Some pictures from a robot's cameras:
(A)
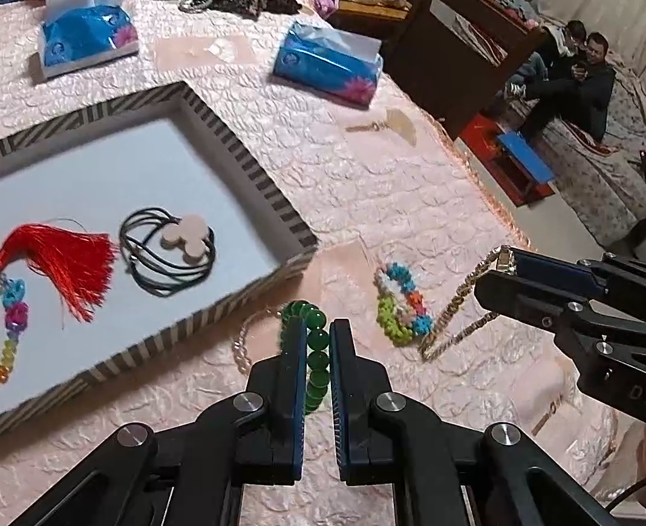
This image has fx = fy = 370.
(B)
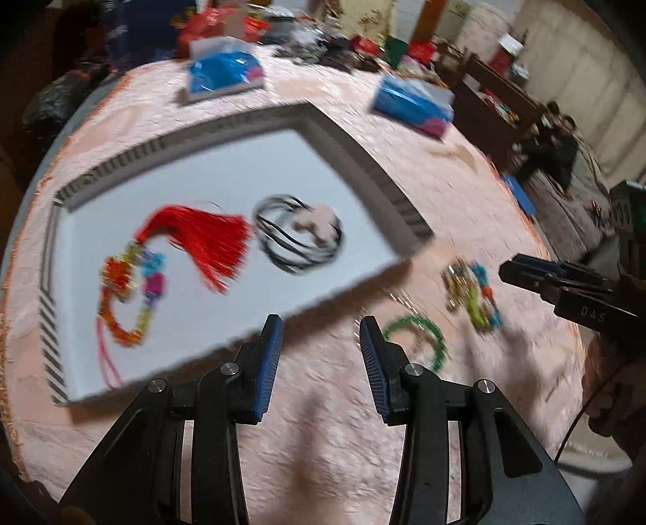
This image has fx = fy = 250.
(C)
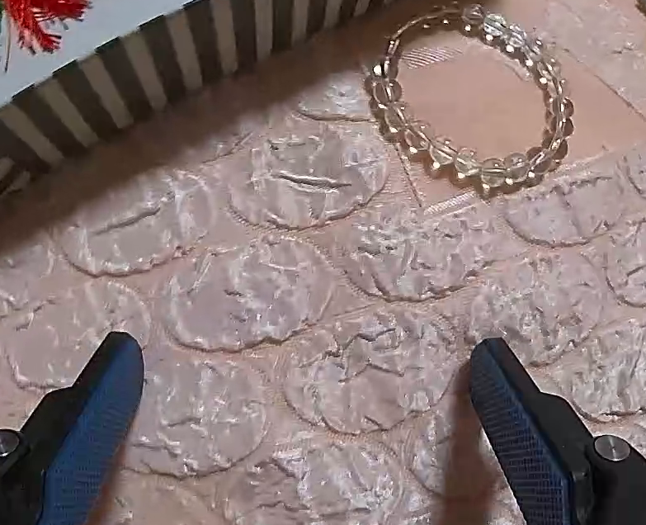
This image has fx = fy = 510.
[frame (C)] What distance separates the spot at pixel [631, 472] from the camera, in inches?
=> 2.7 inches.
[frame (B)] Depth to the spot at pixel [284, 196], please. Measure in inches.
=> 8.9 inches.
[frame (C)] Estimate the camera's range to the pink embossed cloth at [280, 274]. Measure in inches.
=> 5.0 inches.
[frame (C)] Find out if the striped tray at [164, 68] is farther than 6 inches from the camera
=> Nope.
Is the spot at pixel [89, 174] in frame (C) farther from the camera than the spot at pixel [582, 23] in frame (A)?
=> Nope.
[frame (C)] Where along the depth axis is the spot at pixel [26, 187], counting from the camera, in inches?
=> 5.0 inches.
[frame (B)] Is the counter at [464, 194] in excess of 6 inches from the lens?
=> Yep.
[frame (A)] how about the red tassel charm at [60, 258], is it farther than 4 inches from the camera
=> Yep.
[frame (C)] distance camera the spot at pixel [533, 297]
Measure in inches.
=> 5.0 inches.
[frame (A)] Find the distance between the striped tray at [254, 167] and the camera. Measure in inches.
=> 11.4 inches.
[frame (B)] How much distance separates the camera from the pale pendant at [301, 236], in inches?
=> 8.2 inches.
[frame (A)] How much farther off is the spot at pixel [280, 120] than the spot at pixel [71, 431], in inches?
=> 8.3 inches.
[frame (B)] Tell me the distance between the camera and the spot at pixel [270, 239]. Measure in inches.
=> 8.0 inches.
